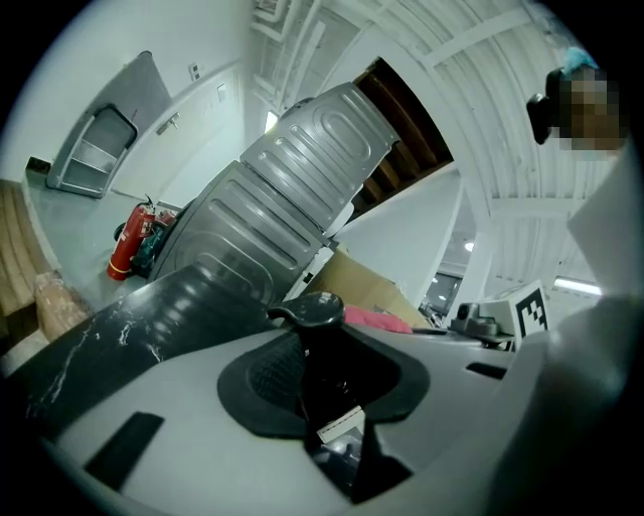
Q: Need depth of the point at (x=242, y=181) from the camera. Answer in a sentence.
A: In this image, the depth of the point at (x=242, y=181) is roughly 51 cm.
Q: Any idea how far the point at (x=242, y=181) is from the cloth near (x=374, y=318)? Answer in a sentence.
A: In the real scene, the point at (x=242, y=181) and the cloth near (x=374, y=318) are separated by 60 cm, point to point.
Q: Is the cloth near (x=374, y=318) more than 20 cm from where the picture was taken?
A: no
